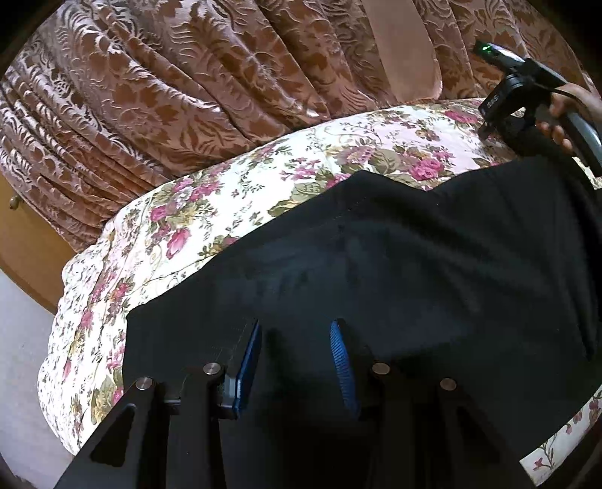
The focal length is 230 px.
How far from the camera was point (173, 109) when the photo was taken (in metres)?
0.32

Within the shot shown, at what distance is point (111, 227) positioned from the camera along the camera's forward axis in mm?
490

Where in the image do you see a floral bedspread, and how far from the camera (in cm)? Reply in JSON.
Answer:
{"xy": [233, 203], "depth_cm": 32.1}

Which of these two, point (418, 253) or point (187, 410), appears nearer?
point (187, 410)

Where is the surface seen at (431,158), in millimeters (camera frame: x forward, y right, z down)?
(241, 176, -135)

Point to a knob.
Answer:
(14, 201)

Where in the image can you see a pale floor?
(19,357)

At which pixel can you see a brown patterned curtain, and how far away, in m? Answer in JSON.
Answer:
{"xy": [211, 87], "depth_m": 0.321}

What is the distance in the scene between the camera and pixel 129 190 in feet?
1.54

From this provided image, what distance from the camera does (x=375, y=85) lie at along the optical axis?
377 mm

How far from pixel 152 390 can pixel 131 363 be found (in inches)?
7.78

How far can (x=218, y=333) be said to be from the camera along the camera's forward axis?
16.8 centimetres

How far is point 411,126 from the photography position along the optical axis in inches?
11.77

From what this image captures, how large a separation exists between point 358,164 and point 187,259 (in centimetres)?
25.9

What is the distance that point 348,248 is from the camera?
16.3 cm

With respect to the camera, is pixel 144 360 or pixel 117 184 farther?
pixel 117 184

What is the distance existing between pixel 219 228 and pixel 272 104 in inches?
11.62

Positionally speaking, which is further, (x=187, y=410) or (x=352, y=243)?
(x=352, y=243)

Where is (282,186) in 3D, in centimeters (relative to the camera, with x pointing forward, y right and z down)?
(29.8, -1.8, -10.1)

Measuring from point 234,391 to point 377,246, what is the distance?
0.425ft

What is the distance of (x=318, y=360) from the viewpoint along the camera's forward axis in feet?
0.42
